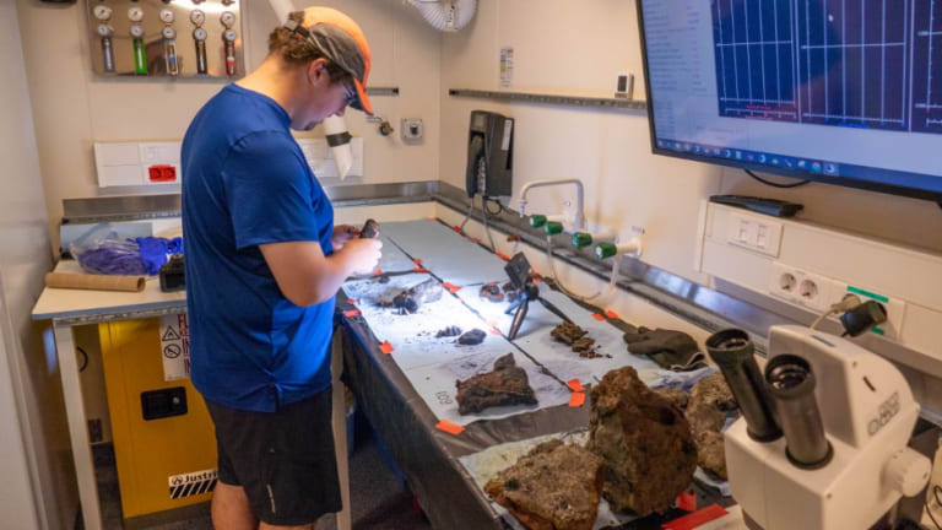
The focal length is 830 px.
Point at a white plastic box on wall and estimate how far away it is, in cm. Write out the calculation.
Position in the image: (137, 163)
Endpoints: (95, 163), (179, 163)
Span in pixels = 179 - 95 = 84 px
Actual span ≈ 24.9 cm
Depth = focal length * actual span / span in pixels = 830 * 24.9 / 84 = 246.0 cm
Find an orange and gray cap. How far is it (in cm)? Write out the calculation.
Position in the image: (339, 46)
Endpoints: (309, 7), (372, 113)
Span in pixels = sqrt((372 - 309)^2 + (113 - 7)^2) = 123 px
Actual span ≈ 21.7 cm
Depth = focal length * actual span / span in pixels = 830 * 21.7 / 123 = 146.4 cm
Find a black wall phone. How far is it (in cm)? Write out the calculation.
Position in the image: (490, 155)
Endpoints: (488, 196), (491, 112)
Span in pixels = sqrt((491 - 488)^2 + (196 - 112)^2) = 84 px
Actual span ≈ 24.2 cm
Depth = focal length * actual span / span in pixels = 830 * 24.2 / 84 = 239.1 cm
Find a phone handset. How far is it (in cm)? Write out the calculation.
Position in the image: (475, 166)
Endpoints: (472, 196), (477, 135)
Span in pixels = sqrt((477 - 472)^2 + (196 - 135)^2) = 61 px
Actual span ≈ 17.8 cm
Depth = focal length * actual span / span in pixels = 830 * 17.8 / 61 = 242.2 cm
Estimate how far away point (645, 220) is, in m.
1.884
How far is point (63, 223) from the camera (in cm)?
238.8
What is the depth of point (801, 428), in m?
1.073
